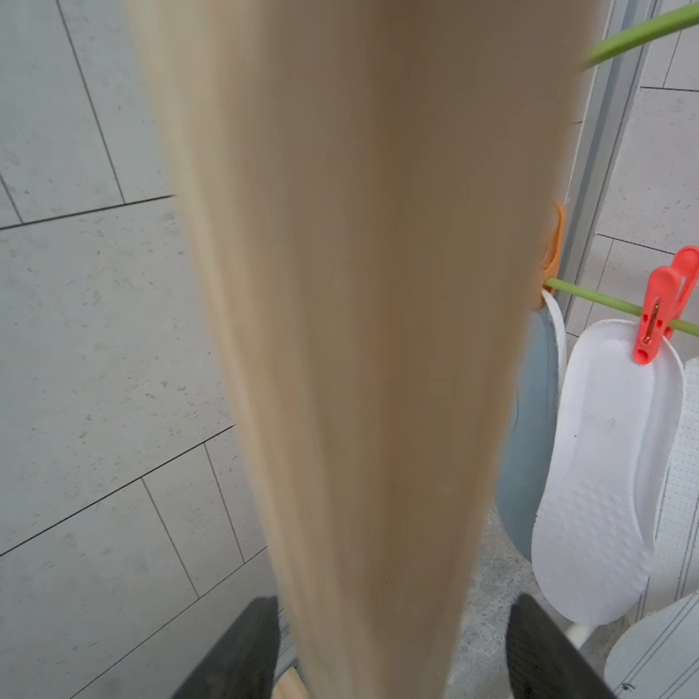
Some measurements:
Q1. How far the fingers are from the white dotted insole at (602, 473)? Answer in a sentence.
A1. Distance is 0.187 m.

